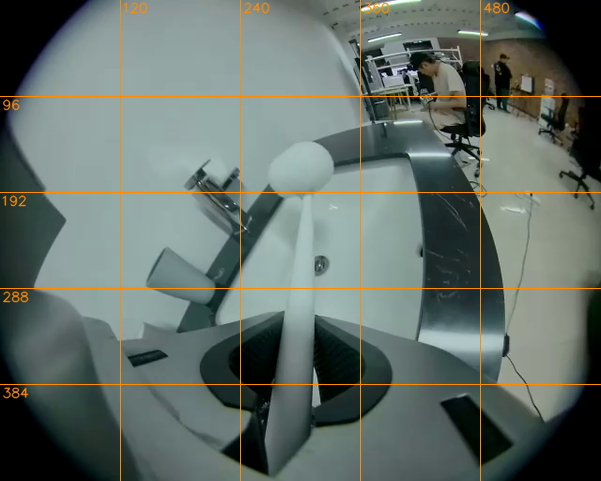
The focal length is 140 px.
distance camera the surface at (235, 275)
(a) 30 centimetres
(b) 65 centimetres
a
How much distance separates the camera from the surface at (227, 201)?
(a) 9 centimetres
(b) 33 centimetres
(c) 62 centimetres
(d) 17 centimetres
b
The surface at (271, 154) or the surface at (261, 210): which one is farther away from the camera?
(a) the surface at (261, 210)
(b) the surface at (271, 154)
b
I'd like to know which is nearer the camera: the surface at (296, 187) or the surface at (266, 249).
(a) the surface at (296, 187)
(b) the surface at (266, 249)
a
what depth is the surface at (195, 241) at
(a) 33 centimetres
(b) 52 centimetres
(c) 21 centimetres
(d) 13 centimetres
a
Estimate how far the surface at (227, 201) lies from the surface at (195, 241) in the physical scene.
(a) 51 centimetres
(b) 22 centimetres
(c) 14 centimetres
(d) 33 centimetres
c
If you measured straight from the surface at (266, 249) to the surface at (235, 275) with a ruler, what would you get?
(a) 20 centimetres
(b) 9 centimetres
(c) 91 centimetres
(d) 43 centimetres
b
